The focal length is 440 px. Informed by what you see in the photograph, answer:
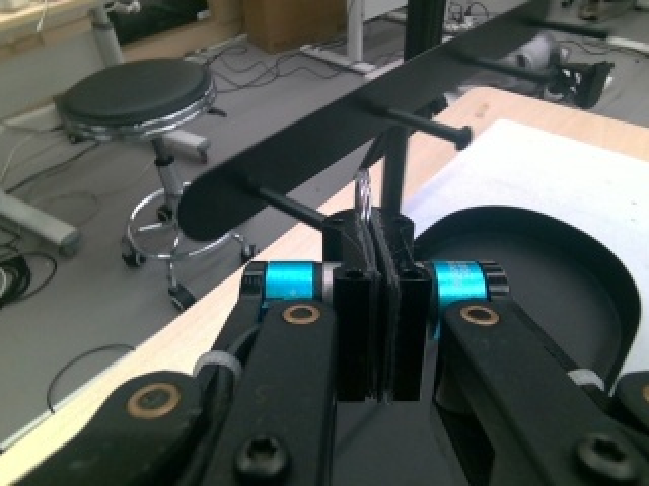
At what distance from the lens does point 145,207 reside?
1.409m

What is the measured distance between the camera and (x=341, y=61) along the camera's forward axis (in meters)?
2.164

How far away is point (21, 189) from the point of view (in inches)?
59.39

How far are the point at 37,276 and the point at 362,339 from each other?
4.503 feet

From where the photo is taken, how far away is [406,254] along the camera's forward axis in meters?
0.092

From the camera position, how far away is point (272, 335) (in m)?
0.068

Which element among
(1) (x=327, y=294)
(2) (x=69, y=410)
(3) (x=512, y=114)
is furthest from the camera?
(3) (x=512, y=114)

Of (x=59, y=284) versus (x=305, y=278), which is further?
(x=59, y=284)

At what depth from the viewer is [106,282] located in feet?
3.849

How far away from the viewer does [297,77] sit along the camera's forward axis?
2107 mm

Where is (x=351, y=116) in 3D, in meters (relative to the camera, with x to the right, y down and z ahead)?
(0.012, -0.056, 0.193)

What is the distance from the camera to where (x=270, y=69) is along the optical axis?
86.12 inches

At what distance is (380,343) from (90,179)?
1.698 meters

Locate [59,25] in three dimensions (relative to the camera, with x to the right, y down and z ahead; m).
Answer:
(-0.800, -0.660, 1.310)

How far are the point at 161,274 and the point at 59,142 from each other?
956 millimetres

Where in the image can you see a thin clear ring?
[364,197]

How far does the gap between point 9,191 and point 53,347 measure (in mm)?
778

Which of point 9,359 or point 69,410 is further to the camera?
point 9,359
